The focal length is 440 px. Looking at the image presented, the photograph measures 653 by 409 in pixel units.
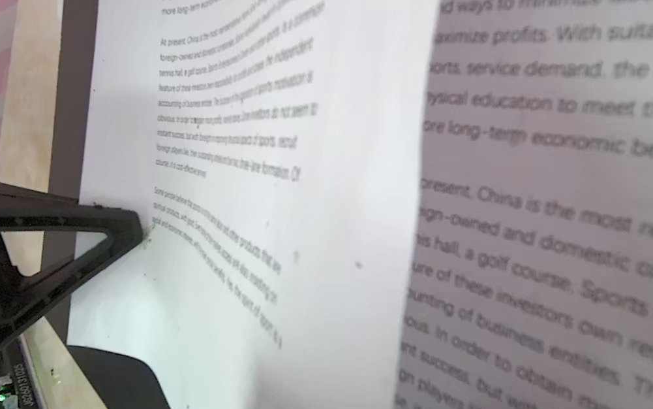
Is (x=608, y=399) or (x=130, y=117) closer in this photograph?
(x=608, y=399)

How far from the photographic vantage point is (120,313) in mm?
224

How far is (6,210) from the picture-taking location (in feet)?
0.561

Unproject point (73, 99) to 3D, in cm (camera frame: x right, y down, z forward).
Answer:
(-16.4, -6.4, 28.0)

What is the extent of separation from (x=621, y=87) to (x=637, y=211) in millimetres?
21

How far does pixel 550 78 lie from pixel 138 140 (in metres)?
0.180

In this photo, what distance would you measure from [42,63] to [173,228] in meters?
0.268

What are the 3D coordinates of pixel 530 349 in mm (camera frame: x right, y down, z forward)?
(41, 27, 90)

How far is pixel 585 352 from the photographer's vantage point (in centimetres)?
8.3

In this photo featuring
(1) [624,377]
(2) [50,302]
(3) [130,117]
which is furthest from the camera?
(3) [130,117]

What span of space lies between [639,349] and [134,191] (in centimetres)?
20.0

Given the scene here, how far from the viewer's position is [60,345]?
0.298 meters

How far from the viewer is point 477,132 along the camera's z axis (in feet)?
0.318

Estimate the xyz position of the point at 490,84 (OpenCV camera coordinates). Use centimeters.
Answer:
(3.5, -2.4, 9.5)

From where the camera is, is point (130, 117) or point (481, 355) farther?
point (130, 117)

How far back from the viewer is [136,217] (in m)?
0.198

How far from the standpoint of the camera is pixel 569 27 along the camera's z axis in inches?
3.32

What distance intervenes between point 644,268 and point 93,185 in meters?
0.257

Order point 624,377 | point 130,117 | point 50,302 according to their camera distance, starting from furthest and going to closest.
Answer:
point 130,117
point 50,302
point 624,377

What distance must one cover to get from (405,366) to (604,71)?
74mm

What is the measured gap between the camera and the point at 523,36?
0.090m

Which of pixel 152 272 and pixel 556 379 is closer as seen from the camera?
pixel 556 379

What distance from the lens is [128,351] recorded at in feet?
0.709
